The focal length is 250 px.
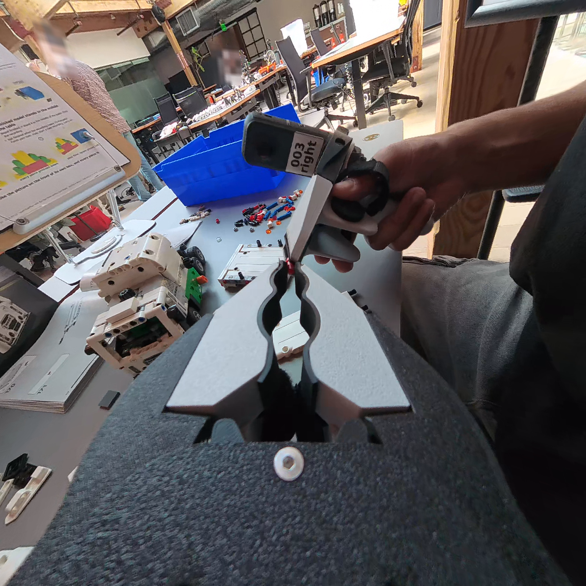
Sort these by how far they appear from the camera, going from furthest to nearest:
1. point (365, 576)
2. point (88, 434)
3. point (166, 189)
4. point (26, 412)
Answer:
point (166, 189) > point (26, 412) > point (88, 434) > point (365, 576)

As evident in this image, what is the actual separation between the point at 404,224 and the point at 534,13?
0.49m

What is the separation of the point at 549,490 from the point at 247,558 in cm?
27.4

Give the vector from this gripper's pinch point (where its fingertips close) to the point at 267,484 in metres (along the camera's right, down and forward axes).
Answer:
(-0.005, 0.051, -0.106)

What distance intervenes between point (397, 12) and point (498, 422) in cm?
419.1

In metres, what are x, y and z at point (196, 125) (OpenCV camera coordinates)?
(-1.143, -1.976, 2.908)

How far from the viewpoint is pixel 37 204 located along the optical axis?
428 millimetres

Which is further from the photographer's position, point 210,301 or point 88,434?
point 210,301

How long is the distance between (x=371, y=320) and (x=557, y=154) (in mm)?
260

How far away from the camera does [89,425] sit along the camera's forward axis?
0.24 m

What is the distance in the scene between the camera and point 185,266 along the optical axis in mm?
288

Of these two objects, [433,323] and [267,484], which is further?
[433,323]

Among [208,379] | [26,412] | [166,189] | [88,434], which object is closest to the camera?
[208,379]

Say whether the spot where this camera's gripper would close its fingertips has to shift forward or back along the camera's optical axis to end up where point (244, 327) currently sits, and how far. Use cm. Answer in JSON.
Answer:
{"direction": "back", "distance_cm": 6.3}

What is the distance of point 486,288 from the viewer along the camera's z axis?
1.148 feet

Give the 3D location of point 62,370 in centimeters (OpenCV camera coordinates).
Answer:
(-28.8, 9.6, 30.7)

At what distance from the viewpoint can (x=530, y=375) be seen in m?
0.23

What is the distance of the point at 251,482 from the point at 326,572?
0.68 inches

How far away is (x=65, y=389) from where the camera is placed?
279 mm

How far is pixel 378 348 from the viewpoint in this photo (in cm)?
8.2

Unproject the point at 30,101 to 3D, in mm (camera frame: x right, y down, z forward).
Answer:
(-490, -358, 458)

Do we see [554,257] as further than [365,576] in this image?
Yes

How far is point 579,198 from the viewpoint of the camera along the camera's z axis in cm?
15.6

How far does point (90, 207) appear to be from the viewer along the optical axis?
3.56 m

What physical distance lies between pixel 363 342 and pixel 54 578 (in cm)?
8.1

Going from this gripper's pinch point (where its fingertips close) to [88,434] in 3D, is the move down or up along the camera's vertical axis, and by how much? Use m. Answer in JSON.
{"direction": "down", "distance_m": 0.149}

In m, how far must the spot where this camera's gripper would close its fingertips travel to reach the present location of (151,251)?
0.17
